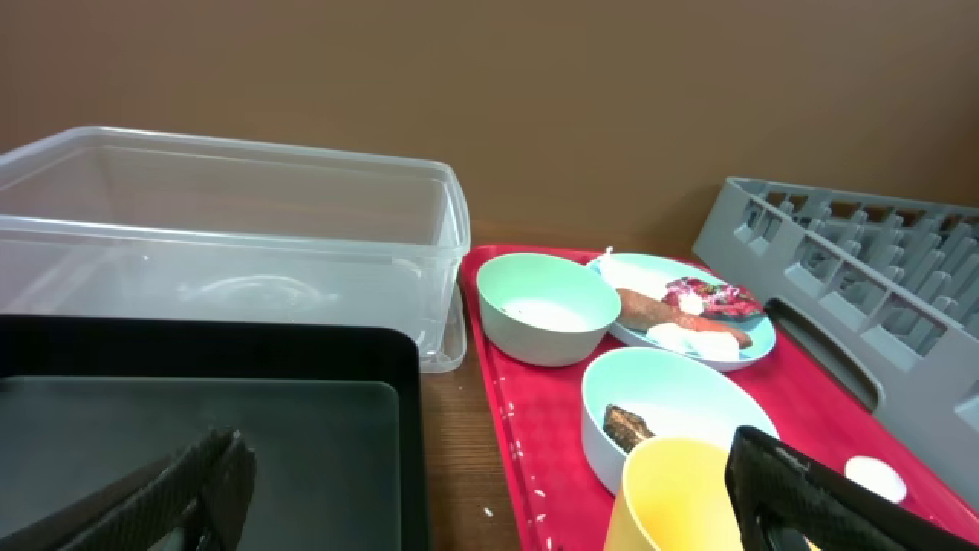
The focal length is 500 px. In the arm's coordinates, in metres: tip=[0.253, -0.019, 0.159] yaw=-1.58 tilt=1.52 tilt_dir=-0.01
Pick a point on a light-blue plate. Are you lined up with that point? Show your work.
Light-blue plate: at (756, 352)
Going straight down, the gripper lands: below the image
Offset right in the image ≈ 0.265 m
Offset up in the image ≈ 0.286 m
Image right, in the arm's axes = (cos(yaw), sin(yaw)) = (cos(-1.58), sin(-1.58)) = (-0.009, -1.000)
Image up, in the arm's axes = (-sin(yaw), cos(yaw)) = (1.000, -0.009)
Move = offset right × image right + offset up × image up = 0.265 × (-0.009, -1.000) + 0.286 × (1.000, -0.009) = (0.284, -0.268) m
Goal = tip + move = (0.253, -0.019) + (0.284, -0.268) = (0.537, -0.287) m
Length of the move = √(0.284² + (-0.268)²) = 0.390 m
Lined up (within 0.02 m)? 0.390 ≥ 0.02, so no
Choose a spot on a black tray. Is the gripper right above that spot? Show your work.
Black tray: at (120, 384)
Going straight down, the gripper lands: below the image
Offset right in the image ≈ -0.207 m
Offset up in the image ≈ 0.166 m
Image right, in the arm's axes = (cos(yaw), sin(yaw)) = (cos(-1.58), sin(-1.58)) = (-0.009, -1.000)
Image up, in the arm's axes = (-sin(yaw), cos(yaw)) = (1.000, -0.009)
Move = offset right × image right + offset up × image up = -0.207 × (-0.009, -1.000) + 0.166 × (1.000, -0.009) = (0.168, 0.206) m
Goal = tip + move = (0.253, -0.019) + (0.168, 0.206) = (0.421, 0.187) m
Length of the move = √(0.168² + 0.206²) = 0.266 m
Lined up (within 0.02 m)? 0.266 ≥ 0.02, so no
